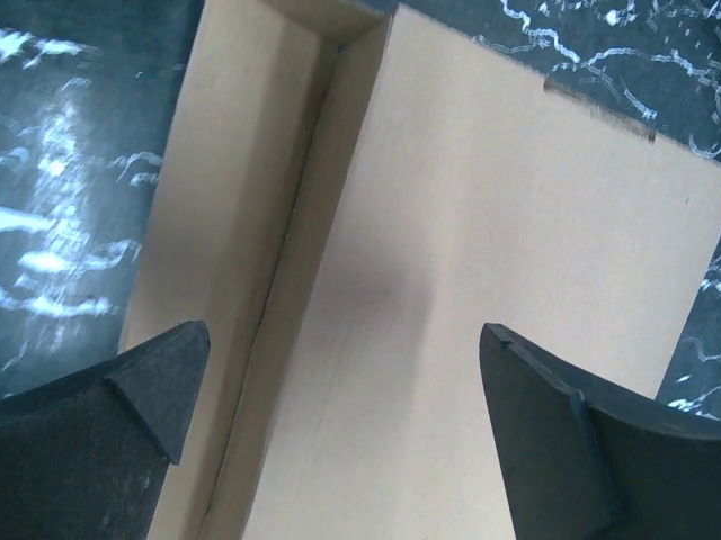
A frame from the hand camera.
Operator: Find the distance between point column 187, row 506 and the camera. Reply in plain English.
Robot: About 22.5 cm.
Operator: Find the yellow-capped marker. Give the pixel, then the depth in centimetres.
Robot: I don't see the yellow-capped marker anywhere in the frame.
